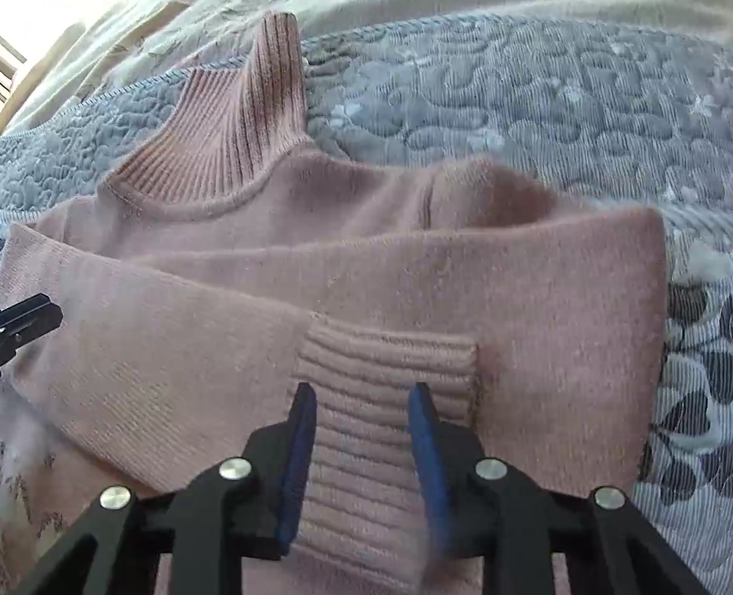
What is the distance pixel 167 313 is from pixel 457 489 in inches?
7.66

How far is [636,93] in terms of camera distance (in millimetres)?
164

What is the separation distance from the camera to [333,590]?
0.419 ft

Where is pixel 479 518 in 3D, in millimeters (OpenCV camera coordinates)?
(22, 43, 67)

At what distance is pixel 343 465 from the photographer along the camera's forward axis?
137 mm

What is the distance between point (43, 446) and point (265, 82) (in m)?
0.306

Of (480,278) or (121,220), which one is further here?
(121,220)

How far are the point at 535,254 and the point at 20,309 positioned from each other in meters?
0.313

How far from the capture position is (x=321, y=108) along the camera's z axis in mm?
243

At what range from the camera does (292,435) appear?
92 millimetres

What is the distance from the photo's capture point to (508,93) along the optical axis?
19.2 cm

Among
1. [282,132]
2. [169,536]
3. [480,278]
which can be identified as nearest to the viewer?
[169,536]

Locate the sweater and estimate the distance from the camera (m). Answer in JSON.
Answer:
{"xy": [523, 315], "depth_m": 0.130}

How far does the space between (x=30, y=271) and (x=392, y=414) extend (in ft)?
1.131

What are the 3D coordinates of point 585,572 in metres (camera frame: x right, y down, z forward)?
(0.042, 0.053, 0.054)

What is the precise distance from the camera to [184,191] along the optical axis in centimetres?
25.4

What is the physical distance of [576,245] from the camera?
4.89 inches

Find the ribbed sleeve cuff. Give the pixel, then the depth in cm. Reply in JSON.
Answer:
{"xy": [379, 385], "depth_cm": 14.2}

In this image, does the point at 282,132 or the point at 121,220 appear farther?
the point at 121,220
